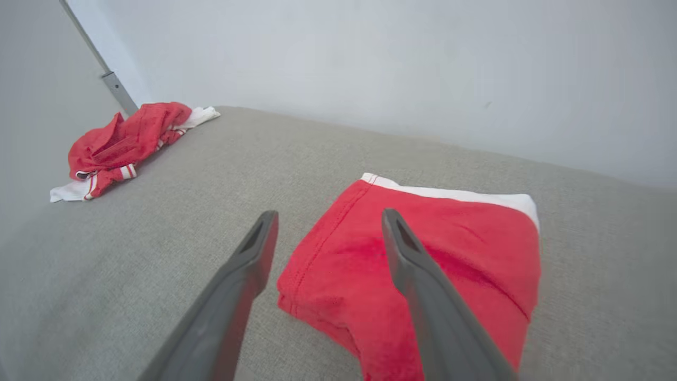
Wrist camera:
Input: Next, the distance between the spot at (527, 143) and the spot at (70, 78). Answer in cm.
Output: 125.5
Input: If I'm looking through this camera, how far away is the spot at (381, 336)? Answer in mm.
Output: 140
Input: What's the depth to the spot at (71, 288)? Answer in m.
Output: 0.275
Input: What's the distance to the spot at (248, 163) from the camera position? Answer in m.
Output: 0.362
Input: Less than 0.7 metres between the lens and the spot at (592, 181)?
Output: Yep.
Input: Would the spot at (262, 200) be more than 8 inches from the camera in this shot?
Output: Yep.
